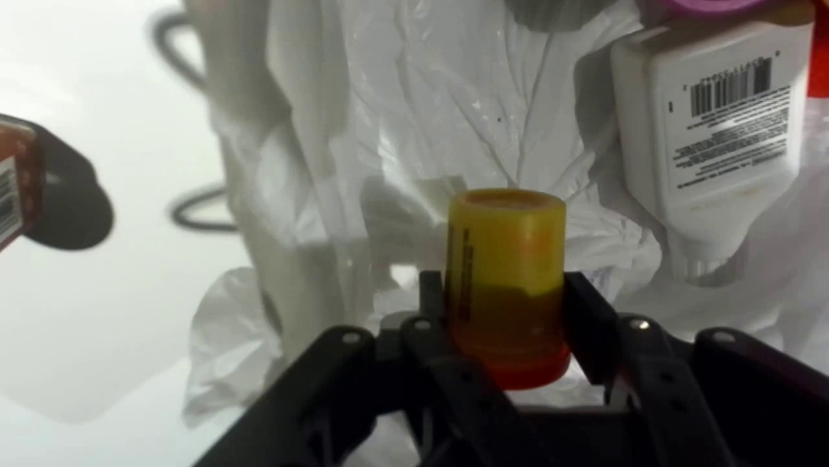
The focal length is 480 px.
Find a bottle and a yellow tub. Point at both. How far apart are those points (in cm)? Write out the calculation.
Bottle: pixel (722, 123), depth ≈ 16.3 cm
Yellow tub: pixel (508, 244), depth ≈ 13.6 cm
Offset across the image ≈ 8.9 cm
Depth offset = 16.3 − 13.6 = 2.7 cm
Total distance = √(offset across the image² + depth offset²) = √(8.9² + 2.7²) = 9.3 cm
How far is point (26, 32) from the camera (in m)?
0.164
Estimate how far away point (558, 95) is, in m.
0.183
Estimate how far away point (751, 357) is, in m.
0.110
